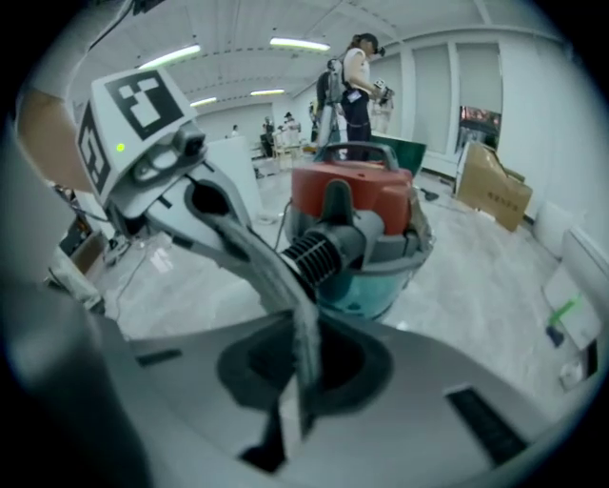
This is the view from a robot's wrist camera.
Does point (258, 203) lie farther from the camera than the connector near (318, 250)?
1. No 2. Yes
2
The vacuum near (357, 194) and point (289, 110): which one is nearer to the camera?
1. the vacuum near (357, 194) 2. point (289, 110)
1
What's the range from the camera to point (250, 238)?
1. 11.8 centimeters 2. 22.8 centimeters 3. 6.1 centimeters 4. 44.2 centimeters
1
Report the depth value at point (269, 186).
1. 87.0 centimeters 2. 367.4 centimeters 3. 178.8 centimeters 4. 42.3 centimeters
3
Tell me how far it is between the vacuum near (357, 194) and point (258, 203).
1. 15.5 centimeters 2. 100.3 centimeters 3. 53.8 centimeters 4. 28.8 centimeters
2
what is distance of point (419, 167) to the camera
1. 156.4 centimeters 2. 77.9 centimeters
1
